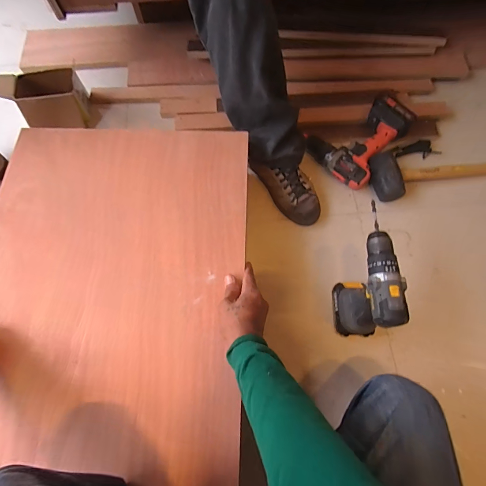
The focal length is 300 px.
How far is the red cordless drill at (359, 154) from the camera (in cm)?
77.1
